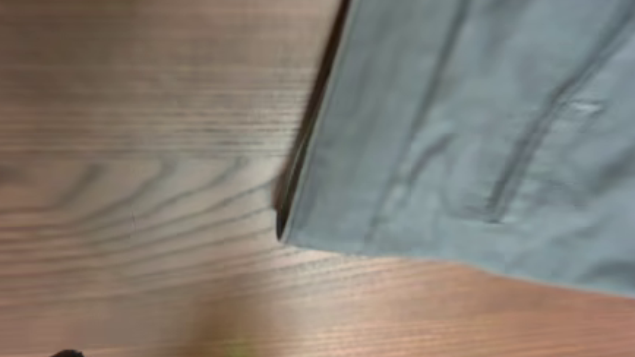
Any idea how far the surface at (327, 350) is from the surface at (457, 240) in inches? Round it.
4
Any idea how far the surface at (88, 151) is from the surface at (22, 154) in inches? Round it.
1
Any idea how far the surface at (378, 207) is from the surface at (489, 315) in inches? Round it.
5
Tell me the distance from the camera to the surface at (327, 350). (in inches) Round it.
12
